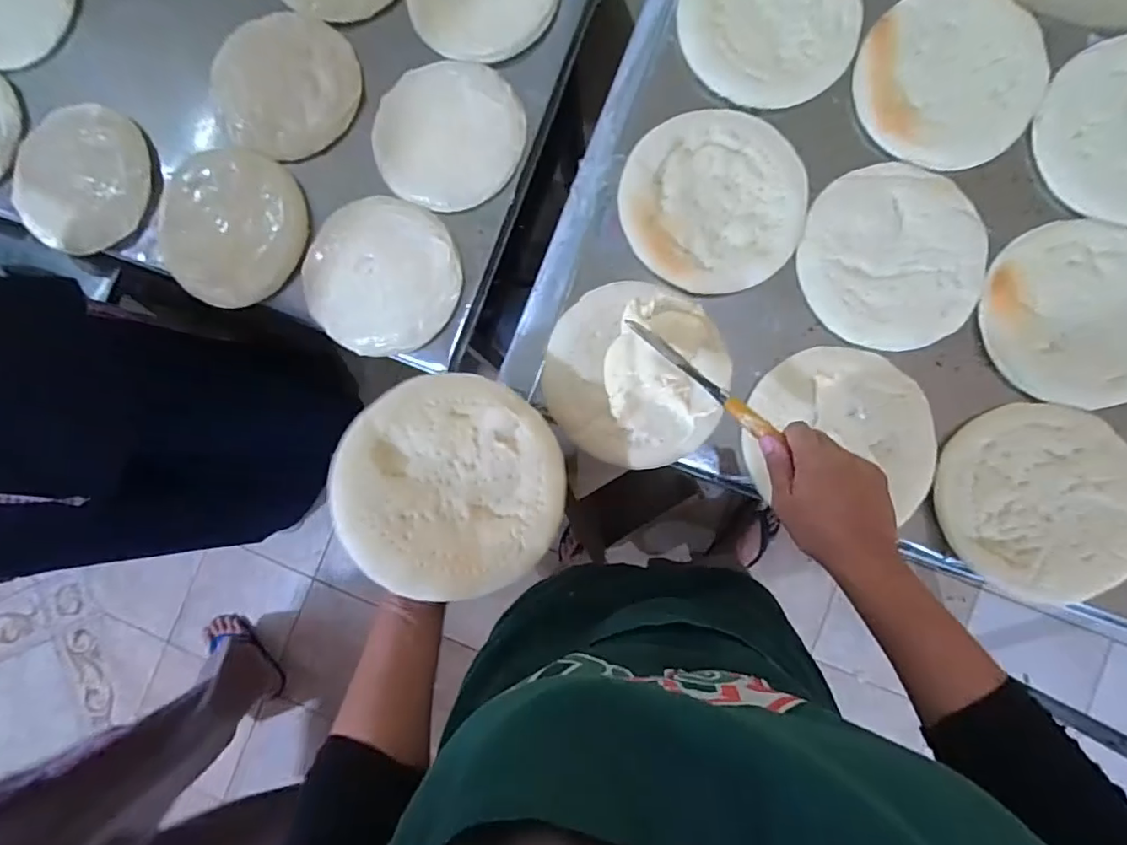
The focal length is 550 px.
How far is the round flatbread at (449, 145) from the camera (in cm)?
70.8
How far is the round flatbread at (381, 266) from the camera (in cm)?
70.1
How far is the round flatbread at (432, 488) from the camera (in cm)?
49.0
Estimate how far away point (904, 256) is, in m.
0.587
